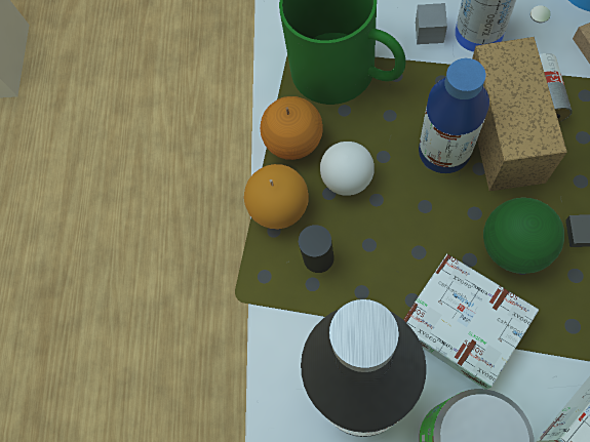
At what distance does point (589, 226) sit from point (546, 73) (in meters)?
0.15

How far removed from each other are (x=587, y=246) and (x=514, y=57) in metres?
0.18

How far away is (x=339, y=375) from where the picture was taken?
336 mm

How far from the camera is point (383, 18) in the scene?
2.259 ft

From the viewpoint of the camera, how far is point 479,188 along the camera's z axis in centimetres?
61.1

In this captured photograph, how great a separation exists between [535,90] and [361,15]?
0.18m

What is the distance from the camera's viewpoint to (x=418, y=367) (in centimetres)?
36.7

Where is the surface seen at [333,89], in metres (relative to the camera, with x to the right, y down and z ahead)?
(0.039, -0.130, 0.631)

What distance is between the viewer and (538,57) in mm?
575

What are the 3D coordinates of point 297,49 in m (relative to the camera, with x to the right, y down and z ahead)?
(0.002, -0.159, 0.588)

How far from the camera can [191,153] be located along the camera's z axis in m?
1.59

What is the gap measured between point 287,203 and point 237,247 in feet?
3.07

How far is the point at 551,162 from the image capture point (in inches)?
22.06

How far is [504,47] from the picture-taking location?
22.93 inches
